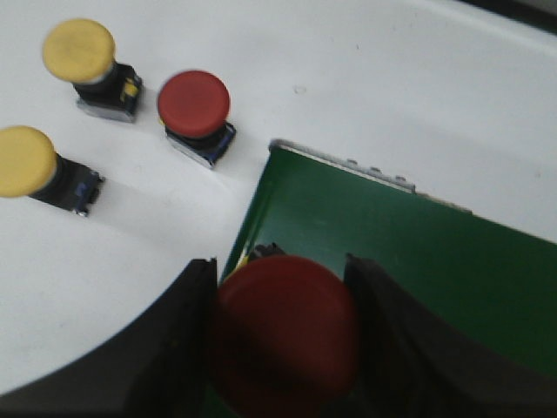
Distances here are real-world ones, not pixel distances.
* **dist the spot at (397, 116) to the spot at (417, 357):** 258 mm
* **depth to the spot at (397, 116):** 314 mm
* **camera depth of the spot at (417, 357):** 78 mm
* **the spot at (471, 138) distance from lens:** 313 mm
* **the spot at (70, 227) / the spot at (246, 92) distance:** 152 mm
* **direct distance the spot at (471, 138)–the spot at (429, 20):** 99 mm
